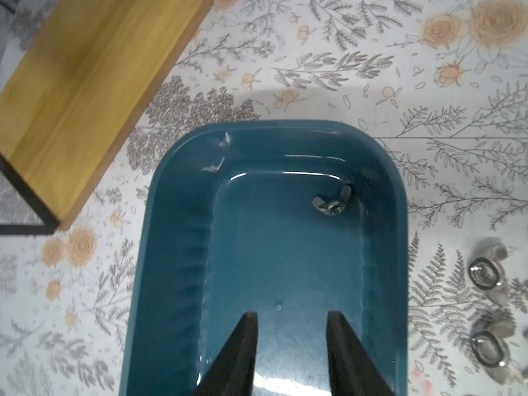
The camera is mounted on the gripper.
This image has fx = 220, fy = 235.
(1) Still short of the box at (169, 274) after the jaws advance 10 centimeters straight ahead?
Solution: No.
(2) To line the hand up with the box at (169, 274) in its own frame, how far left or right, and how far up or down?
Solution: 9.3 centimeters left; 3.4 centimeters down.
